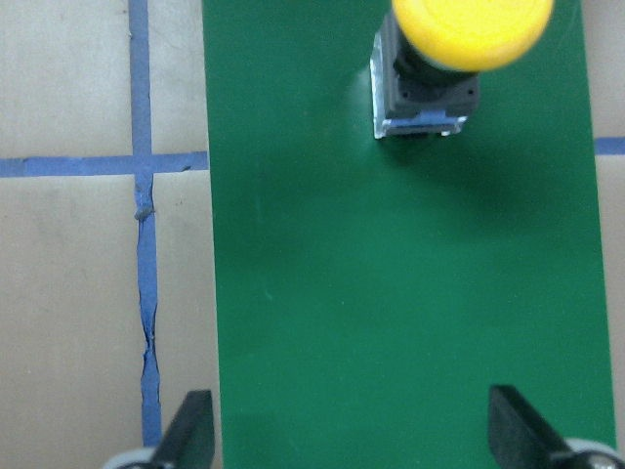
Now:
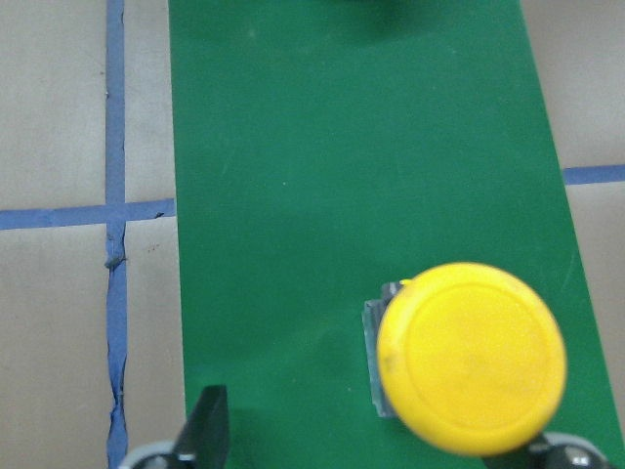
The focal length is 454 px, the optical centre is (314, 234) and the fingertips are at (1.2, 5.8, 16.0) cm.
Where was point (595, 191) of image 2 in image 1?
[620, 164]
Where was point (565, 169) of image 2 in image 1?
[599, 138]
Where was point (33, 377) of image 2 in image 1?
[71, 319]
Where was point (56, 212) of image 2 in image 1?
[84, 161]
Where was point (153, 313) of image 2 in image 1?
[183, 265]
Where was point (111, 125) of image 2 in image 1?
[136, 70]
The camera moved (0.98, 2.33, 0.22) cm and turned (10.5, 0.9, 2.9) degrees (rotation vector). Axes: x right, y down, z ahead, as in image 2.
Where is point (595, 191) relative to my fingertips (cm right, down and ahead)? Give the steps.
Same point in image 1: (620, 164)
Lens distortion: small
With the camera's turn undone = (620, 164) rotated by (-10.5, -0.9, -2.9) degrees = (604, 233)
Disparity in y = 233 − 191 = 42 px
Pixels from centre = 233 − 234 = -1 px
Depth = (focal length × move down − pixels from centre × move ahead) ÷ disparity = (454 × 2.33 − (-1) × 0.22) ÷ 42 = (1057.82 − (-0.22)) ÷ 42 = 1058.04 ÷ 42 = 25.2 cm
Right of the camera = (x − centre x) × depth ÷ focal length = (595 − 314) × 25.2 ÷ 454 = 15.6 cm
Down from the camera = (y − centre y) × depth ÷ focal length = (191 − 234) × 25.2 ÷ 454 = -2.4 cm
From the fingertips = (right, down, depth) − fingertips = (15.6, -2.4, 25.2) − (1.2, 5.8, 16.0) = (14.4, -8.2, 9.2) cm
Would closing now pinch that exact spot? no
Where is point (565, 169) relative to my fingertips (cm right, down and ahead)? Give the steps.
Same point in image 1: (599, 138)
Lens distortion: small
With the camera's turn undone = (599, 138) rotated by (-10.5, -0.9, -2.9) degrees = (580, 210)
Disparity in y = 210 − 169 = 41 px
Pixels from centre = 210 − 234 = -24 px
Depth = (focal length × move down − pixels from centre × move ahead) ÷ disparity = (454 × 2.33 − (-24) × 0.22) ÷ 41 = (1057.82 − (-5.28)) ÷ 41 = 1063.1 ÷ 41 = 25.9 cm
Right of the camera = (x − centre x) × depth ÷ focal length = (565 − 314) × 25.9 ÷ 454 = 14.3 cm
Down from the camera = (y − centre y) × depth ÷ focal length = (169 − 234) × 25.9 ÷ 454 = -3.7 cm
From the fingertips = (right, down, depth) − fingertips = (14.3, -3.7, 25.9) − (1.2, 5.8, 16.0) = (13.1, -9.5, 9.9) cm
Would closing now pinch that exact spot? no
